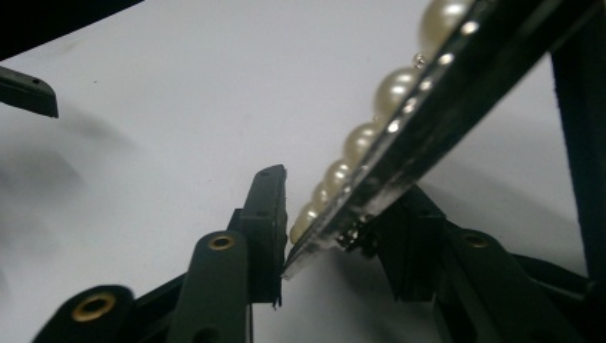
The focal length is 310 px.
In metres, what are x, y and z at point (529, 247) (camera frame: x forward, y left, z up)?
(0.133, -0.098, -0.033)

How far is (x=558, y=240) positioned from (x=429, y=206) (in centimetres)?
9.9

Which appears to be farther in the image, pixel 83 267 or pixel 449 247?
pixel 83 267

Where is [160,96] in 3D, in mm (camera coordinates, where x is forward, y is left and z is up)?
(251, 115, 61)

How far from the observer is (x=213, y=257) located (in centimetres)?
6.4

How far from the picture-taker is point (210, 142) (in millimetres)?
206

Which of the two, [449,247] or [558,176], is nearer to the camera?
[449,247]

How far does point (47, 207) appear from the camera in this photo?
185mm

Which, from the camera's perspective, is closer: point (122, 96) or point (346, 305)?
point (346, 305)

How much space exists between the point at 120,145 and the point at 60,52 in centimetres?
20.8

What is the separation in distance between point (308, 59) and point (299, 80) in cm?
3.2

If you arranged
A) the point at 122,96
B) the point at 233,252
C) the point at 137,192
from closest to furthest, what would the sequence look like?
the point at 233,252, the point at 137,192, the point at 122,96

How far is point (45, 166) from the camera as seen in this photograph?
0.692 ft

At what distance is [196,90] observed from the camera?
0.251 m

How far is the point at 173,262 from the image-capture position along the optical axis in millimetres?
150

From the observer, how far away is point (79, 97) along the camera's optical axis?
26.5 centimetres

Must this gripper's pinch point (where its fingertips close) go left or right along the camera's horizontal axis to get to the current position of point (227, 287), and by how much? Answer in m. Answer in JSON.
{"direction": "left", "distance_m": 0.022}

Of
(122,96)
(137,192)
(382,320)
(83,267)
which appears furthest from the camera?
(122,96)

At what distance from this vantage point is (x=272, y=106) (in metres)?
0.224

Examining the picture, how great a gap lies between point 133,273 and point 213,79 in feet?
0.549

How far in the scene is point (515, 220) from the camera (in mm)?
142

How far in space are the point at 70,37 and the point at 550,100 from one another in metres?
0.465

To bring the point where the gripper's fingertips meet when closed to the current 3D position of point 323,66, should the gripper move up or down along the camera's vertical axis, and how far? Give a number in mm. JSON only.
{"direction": "up", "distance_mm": 91}

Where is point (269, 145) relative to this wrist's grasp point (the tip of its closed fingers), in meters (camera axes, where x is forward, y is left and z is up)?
(0.085, 0.030, 0.023)

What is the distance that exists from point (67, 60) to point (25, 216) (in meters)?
0.208

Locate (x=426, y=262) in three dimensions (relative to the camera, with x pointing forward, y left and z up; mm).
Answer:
(75, -30, -22)

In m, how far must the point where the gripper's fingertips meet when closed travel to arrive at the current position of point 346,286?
0.048
